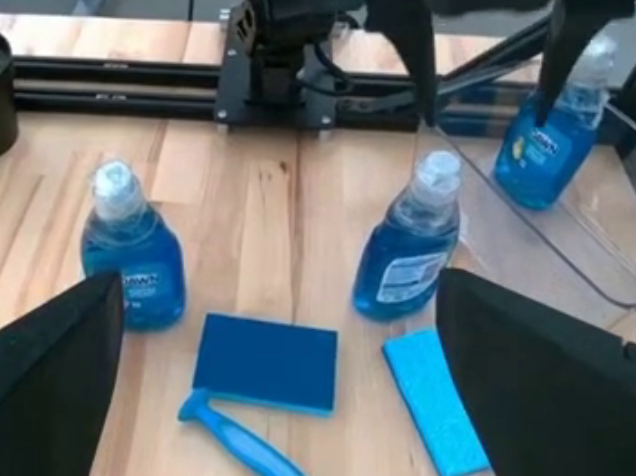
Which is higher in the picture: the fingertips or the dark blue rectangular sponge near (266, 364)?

In the picture, the fingertips appear higher than the dark blue rectangular sponge near (266, 364).

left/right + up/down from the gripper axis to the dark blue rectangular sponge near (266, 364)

It's 1.5 cm right and 21.4 cm down.

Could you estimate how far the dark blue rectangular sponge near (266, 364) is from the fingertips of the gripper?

It measures 35.2 cm.

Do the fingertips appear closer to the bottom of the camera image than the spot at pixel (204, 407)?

No.

